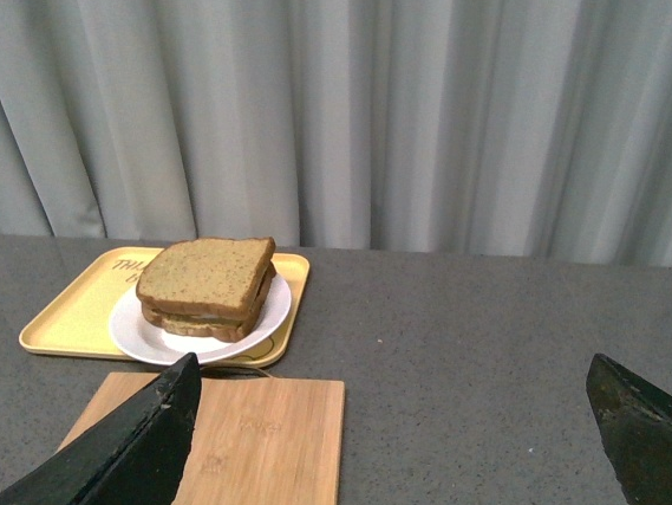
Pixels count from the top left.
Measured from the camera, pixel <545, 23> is 56.4cm away.
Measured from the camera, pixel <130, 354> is 47.6cm away.
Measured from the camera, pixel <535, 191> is 65.9cm away.
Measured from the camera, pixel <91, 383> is 48.5cm away.
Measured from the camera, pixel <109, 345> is 53.3cm away.
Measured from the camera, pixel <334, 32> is 58.0cm away.
